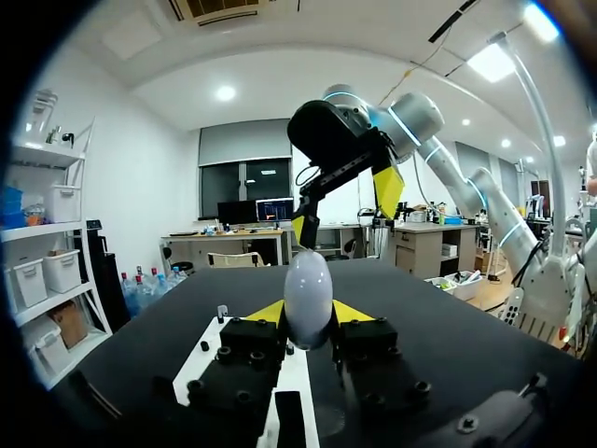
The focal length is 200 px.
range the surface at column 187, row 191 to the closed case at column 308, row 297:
136.9 inches
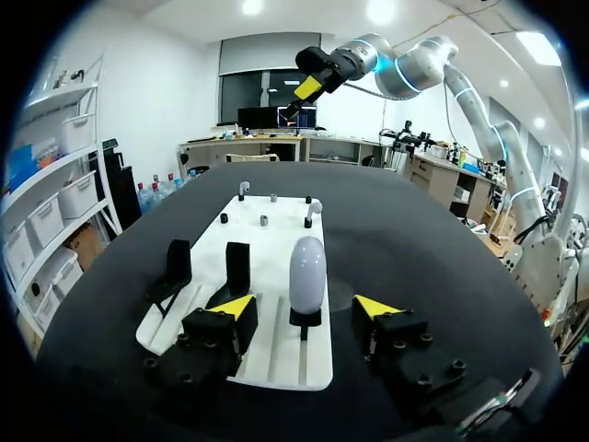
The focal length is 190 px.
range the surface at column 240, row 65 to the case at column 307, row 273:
137.4 inches
